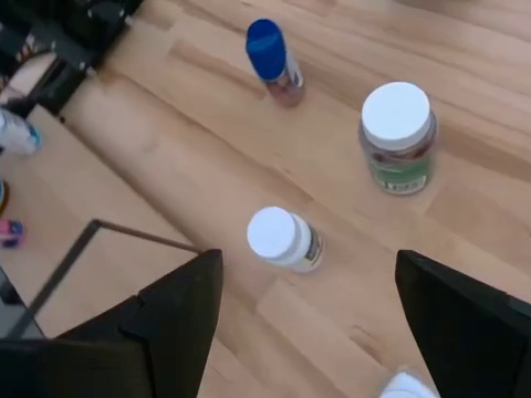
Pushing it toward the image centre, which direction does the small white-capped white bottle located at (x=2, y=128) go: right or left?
right
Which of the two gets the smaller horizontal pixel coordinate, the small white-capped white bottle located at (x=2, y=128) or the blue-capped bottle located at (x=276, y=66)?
the small white-capped white bottle
